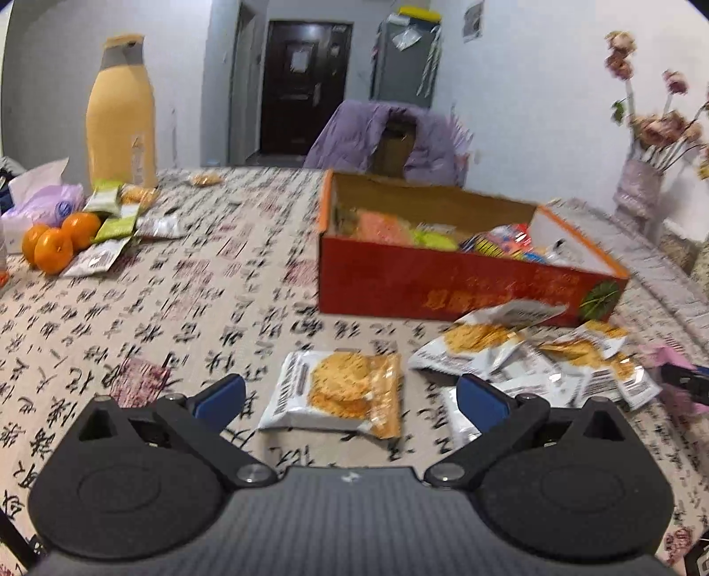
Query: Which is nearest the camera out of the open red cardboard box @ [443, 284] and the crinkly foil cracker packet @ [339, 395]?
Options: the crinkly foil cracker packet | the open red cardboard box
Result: the crinkly foil cracker packet
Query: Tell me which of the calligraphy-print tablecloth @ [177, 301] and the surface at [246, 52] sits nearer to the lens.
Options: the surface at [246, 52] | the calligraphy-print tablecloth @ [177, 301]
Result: the calligraphy-print tablecloth @ [177, 301]
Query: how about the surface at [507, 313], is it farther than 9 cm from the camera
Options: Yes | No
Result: Yes
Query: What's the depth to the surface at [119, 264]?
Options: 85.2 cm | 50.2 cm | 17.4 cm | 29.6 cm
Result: 29.6 cm
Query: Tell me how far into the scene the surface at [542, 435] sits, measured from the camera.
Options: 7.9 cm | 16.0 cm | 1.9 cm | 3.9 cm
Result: 7.9 cm
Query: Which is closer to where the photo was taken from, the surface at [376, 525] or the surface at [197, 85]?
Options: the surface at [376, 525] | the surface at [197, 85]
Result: the surface at [376, 525]
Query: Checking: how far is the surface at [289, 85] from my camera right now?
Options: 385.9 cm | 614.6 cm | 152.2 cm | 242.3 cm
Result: 385.9 cm
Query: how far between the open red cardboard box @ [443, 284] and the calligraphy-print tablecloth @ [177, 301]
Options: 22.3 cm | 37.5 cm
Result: 22.3 cm
